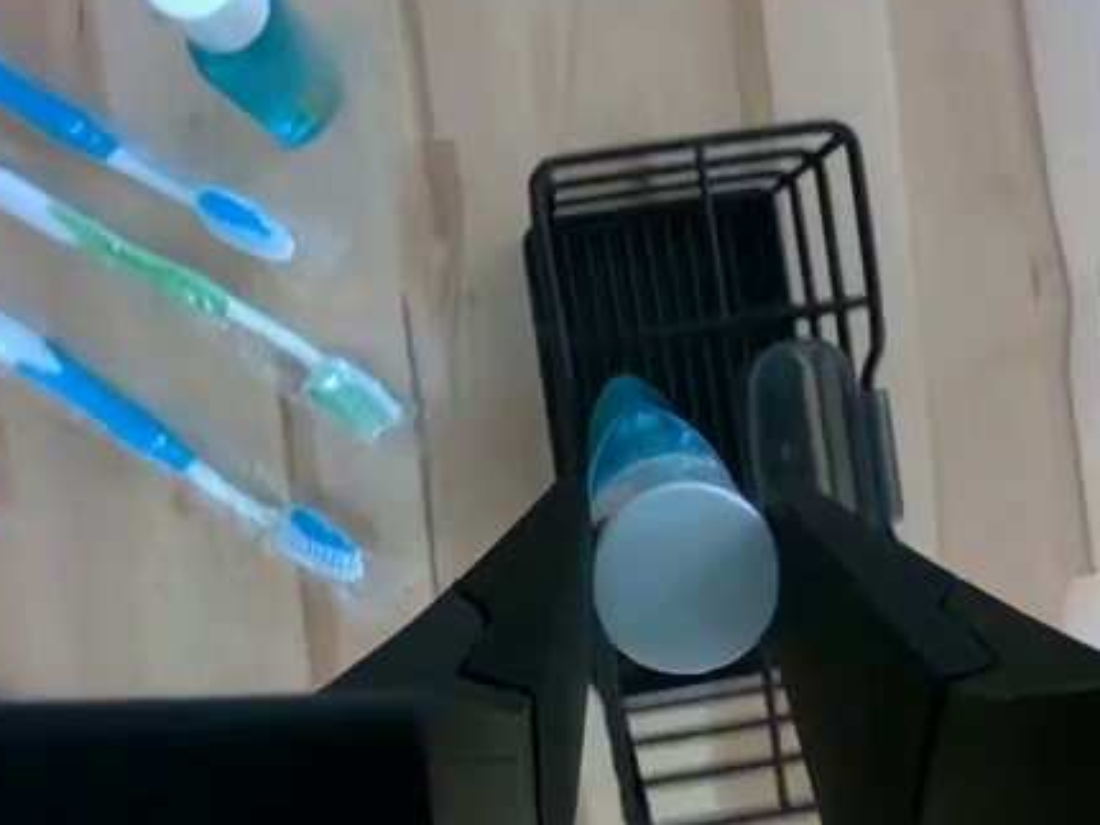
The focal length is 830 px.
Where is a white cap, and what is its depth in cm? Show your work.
Position in the image: (682, 545)
Edge pixels: (685, 481), (685, 673)
Size in pixels = 673 - 481 = 192 px
True size ≈ 2.2 cm
Depth = focal length × true size / size in pixels = 830 × 2.2 / 192 = 9.5 cm
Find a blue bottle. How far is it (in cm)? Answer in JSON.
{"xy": [264, 60], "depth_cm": 21.6}
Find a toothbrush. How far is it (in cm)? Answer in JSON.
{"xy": [1, 338], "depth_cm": 26.1}
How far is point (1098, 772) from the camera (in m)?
0.046
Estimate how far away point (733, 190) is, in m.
0.274
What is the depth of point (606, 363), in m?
0.267
